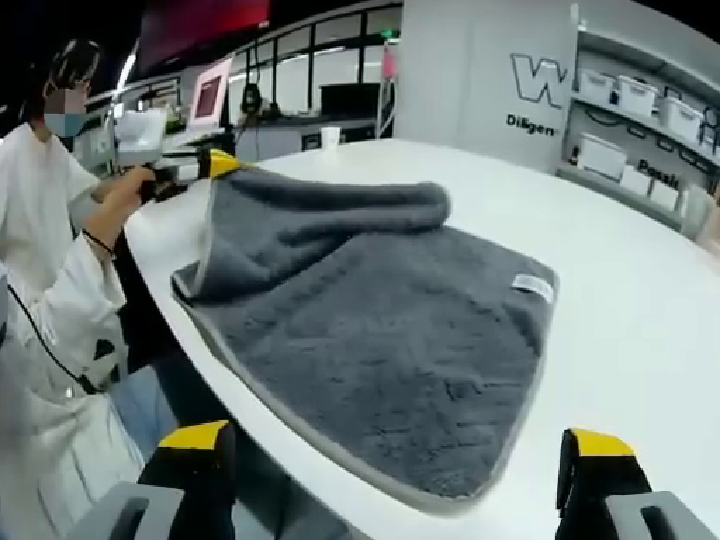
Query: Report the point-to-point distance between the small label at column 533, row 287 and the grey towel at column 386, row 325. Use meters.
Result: 0.178
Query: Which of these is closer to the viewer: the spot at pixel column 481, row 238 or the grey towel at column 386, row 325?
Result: grey towel at column 386, row 325
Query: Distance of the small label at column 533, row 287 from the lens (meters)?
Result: 0.288
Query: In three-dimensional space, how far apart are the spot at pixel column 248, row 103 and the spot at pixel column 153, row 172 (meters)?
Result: 3.294
